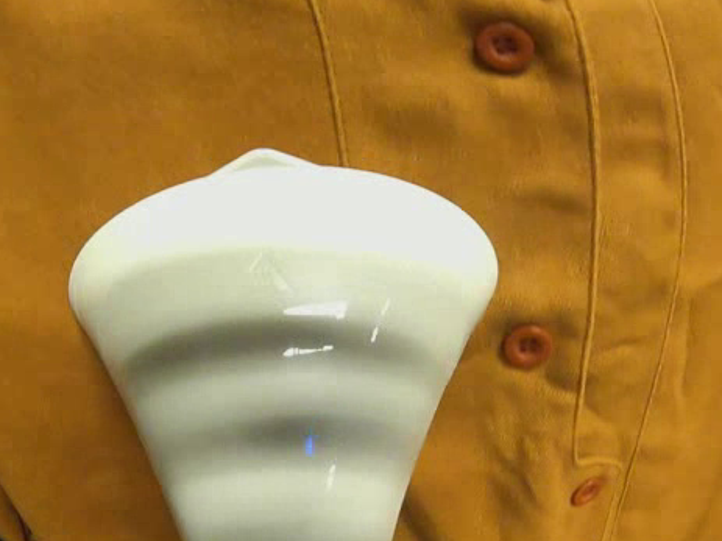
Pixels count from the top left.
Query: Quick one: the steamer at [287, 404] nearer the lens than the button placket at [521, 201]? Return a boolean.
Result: True
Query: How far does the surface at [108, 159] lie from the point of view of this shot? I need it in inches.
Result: 4.3
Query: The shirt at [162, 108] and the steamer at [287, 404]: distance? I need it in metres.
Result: 0.084
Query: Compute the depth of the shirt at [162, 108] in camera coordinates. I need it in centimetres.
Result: 10.9
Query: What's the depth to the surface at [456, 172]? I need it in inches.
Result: 5.0
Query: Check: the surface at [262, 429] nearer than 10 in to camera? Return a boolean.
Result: True
